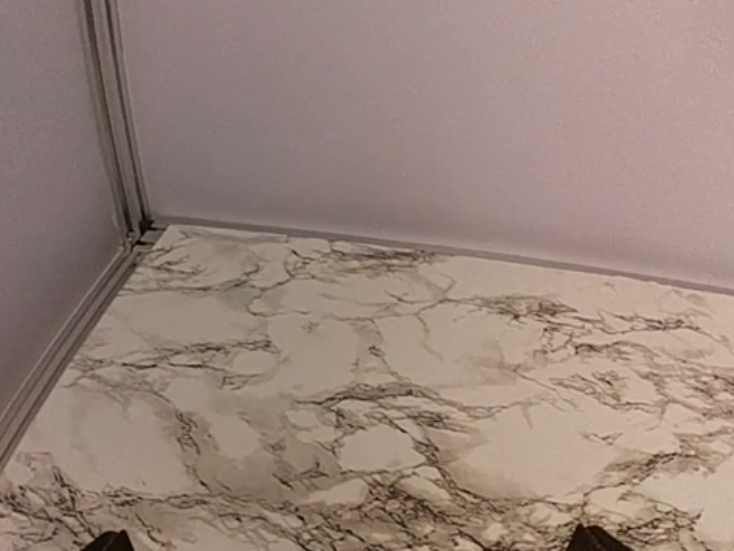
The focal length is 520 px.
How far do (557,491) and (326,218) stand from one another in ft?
1.21

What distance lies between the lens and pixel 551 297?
1.614 feet

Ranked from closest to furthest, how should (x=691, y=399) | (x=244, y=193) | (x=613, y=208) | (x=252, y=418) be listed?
1. (x=252, y=418)
2. (x=691, y=399)
3. (x=613, y=208)
4. (x=244, y=193)

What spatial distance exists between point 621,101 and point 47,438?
0.58 m

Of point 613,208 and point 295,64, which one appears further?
point 613,208

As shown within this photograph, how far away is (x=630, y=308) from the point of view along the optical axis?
19.04 inches

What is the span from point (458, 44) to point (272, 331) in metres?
0.31

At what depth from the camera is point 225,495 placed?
313 mm

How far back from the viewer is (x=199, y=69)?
485 mm

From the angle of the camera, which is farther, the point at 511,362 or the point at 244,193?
the point at 244,193

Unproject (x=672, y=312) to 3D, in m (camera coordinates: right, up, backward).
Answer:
(0.319, -0.036, -0.482)

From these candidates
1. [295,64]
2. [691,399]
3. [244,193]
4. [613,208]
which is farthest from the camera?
[244,193]

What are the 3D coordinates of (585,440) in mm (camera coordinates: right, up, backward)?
(166, -122, -360)

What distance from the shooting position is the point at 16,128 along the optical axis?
37.7 cm

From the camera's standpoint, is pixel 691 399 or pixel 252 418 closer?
pixel 252 418

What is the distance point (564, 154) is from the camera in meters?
0.49

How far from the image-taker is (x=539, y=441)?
0.36 metres

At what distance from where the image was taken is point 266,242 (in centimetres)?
53.9

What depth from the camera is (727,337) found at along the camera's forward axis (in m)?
0.45

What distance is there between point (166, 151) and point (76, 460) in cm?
35.5

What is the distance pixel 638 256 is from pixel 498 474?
0.34 metres

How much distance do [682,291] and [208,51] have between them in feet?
1.84

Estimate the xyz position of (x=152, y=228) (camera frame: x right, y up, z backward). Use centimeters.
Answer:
(-25.8, 5.8, -59.6)
